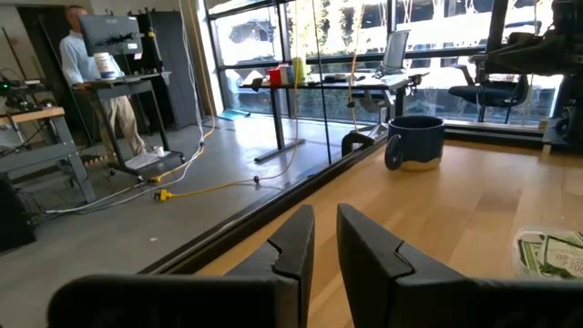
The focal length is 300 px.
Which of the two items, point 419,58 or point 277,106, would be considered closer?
point 419,58

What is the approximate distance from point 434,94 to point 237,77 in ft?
9.715

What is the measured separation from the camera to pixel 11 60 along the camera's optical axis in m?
3.518

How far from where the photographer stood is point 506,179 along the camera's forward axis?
0.512 metres

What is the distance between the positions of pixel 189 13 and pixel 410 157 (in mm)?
4733

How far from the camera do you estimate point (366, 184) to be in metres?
0.545

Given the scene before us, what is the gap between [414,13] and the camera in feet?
9.739

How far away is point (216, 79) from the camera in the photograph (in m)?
4.819

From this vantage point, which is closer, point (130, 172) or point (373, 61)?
point (130, 172)

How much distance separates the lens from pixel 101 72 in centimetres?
278.6

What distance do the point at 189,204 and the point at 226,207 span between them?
333 mm

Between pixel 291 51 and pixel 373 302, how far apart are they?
4.174 m

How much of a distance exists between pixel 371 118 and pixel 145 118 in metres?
2.898

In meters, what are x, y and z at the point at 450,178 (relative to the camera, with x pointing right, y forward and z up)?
(0.286, 0.536, -0.020)

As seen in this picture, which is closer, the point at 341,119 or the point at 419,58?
the point at 419,58

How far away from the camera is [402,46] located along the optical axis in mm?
2613

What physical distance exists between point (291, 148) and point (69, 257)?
2.281 meters

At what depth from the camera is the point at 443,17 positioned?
9.295 feet

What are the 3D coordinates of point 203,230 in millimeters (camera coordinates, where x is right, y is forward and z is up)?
(-632, 2053, -440)

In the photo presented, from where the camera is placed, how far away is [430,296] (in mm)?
48

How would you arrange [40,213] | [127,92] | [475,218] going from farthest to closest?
[127,92] > [40,213] > [475,218]

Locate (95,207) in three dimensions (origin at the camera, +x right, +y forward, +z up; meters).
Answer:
(-1.710, 2.508, -0.346)

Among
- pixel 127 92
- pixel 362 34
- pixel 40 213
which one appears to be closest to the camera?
pixel 40 213
